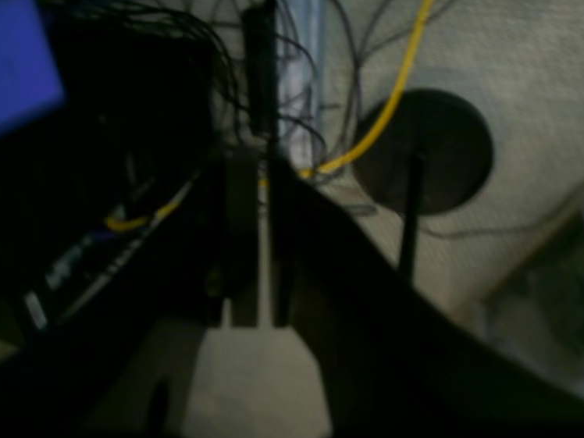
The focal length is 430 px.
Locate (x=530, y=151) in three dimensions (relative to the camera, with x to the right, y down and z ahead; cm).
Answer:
(35.0, -10.0, 65.6)

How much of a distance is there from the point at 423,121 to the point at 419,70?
2.97 inches

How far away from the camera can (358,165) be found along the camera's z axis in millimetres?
733

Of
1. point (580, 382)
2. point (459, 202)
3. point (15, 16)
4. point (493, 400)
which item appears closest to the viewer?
point (493, 400)

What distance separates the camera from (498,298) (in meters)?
0.79

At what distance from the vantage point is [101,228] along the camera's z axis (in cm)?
56.9

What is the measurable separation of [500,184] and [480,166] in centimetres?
5.4

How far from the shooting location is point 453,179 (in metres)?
0.70

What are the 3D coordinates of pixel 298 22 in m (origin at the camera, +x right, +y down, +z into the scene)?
(0.009, -0.291, 0.620)

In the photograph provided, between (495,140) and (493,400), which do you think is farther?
(495,140)

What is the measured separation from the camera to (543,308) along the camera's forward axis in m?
0.65

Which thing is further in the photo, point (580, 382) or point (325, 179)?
point (325, 179)

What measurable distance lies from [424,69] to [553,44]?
0.16 m

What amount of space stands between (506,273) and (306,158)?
0.41 m

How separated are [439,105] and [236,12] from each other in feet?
1.12

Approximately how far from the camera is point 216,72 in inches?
28.38

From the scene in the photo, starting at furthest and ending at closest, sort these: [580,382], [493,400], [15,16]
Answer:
[580,382], [15,16], [493,400]

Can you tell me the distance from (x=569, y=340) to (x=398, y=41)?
0.45 metres

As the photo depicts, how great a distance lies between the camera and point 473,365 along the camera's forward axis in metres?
0.06

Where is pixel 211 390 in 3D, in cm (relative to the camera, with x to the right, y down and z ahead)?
(-27.1, 56.7, 142.7)

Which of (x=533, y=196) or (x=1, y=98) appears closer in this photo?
(x=1, y=98)

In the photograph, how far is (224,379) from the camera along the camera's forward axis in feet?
4.45

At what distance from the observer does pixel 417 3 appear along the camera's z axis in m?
0.58
